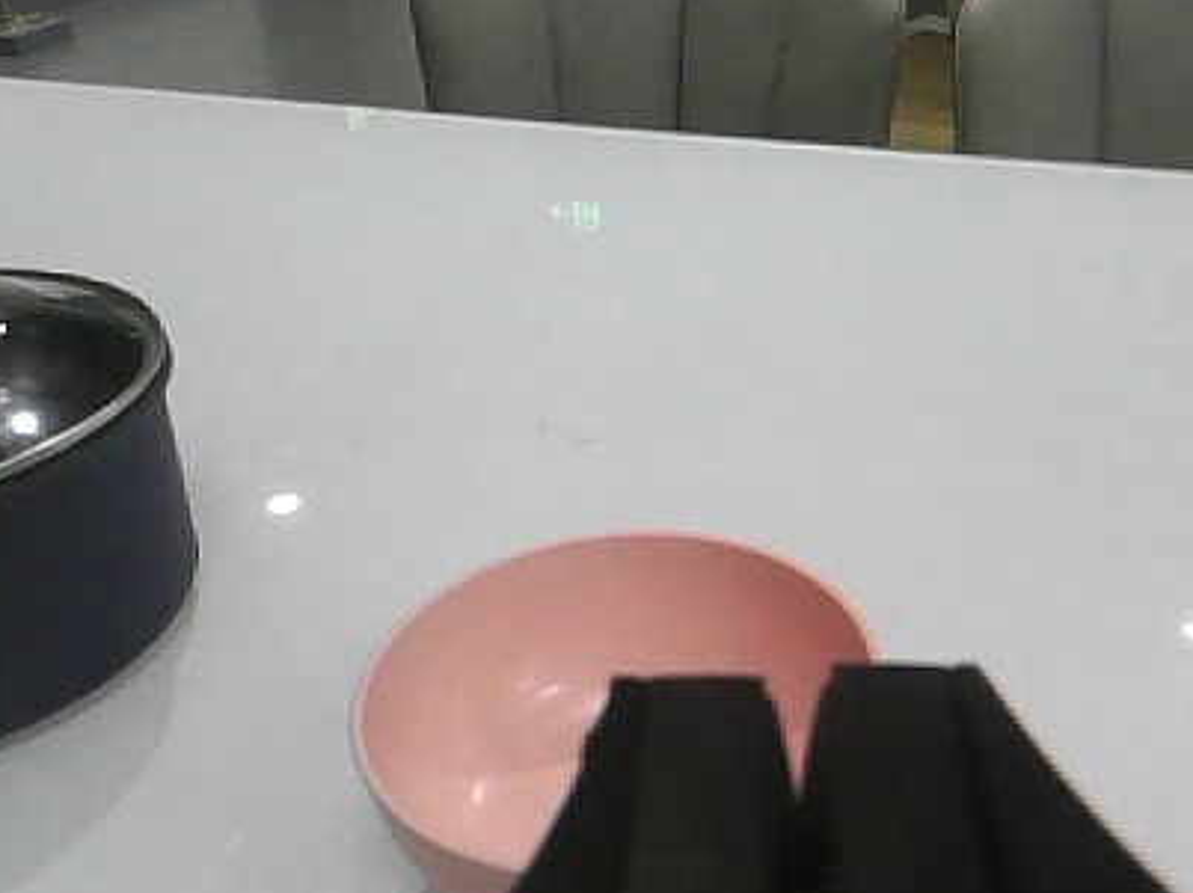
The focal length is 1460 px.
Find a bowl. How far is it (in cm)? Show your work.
Position in the image: (479, 698)
Endpoints: (366, 775), (836, 591)
Apparent size = √((836 - 366)² + (775 - 591)²) = 505 px
True size ≈ 13.1 cm
Depth = focal length × true size / apparent size = 1460 × 13.1 / 505 = 37.9 cm
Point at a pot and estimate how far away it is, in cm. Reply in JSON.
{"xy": [10, 547], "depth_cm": 40.7}
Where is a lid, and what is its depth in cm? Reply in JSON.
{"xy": [10, 363], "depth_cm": 46.5}
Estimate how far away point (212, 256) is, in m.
0.778
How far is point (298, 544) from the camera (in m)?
0.532
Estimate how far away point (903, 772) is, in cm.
10.2
